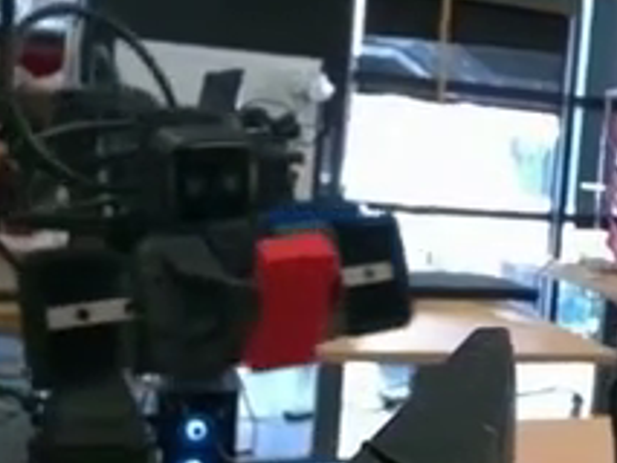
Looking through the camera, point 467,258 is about 5102 mm away.
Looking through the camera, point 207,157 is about 492 mm away.
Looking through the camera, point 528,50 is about 5101 mm away.
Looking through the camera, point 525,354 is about 2096 mm away.
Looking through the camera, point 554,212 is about 5051 mm away.
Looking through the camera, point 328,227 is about 490 mm away.
